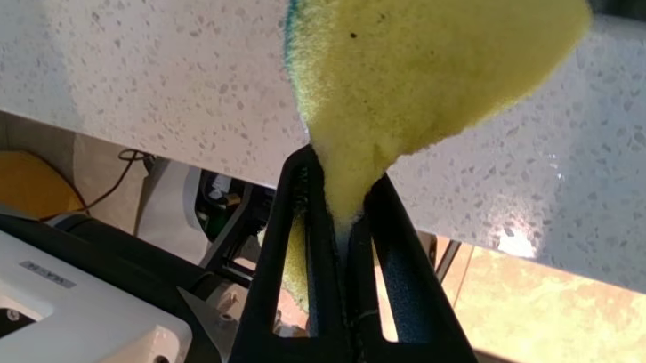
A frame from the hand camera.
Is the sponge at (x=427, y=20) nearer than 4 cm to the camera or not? no
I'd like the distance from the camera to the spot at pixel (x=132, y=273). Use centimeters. Around 43.6 cm.
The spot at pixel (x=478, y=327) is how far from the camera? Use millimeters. It's about 1338 mm away.
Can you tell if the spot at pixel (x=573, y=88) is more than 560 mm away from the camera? no
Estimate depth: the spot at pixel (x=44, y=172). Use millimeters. It's 1474 mm away.
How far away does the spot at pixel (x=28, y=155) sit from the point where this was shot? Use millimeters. It's roughly 1467 mm from the lens.
